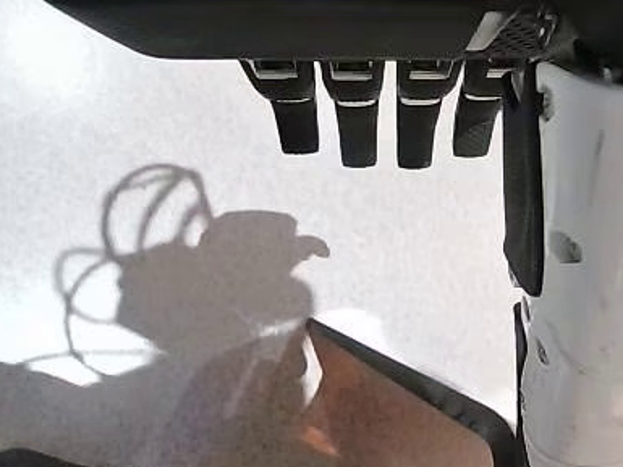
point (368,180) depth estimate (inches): 21.9
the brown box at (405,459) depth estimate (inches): 20.0
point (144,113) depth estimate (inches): 19.9
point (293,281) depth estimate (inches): 20.2
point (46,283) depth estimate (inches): 18.1
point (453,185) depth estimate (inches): 23.0
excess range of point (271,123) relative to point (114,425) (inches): 3.3
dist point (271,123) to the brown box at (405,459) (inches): 13.8
